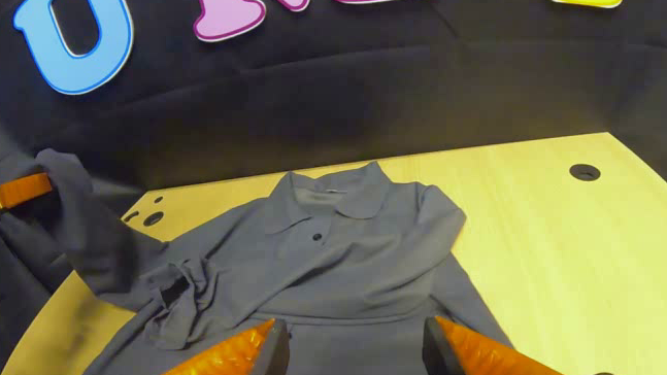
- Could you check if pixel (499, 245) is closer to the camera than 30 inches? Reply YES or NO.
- YES.
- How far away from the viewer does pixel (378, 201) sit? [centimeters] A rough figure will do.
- 51 centimeters.
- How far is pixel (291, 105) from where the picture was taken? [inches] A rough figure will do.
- 21 inches.
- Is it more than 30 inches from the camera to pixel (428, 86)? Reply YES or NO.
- NO.
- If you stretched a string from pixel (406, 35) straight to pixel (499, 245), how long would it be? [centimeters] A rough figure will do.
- 35 centimeters.
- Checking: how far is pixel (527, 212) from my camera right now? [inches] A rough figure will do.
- 16 inches.
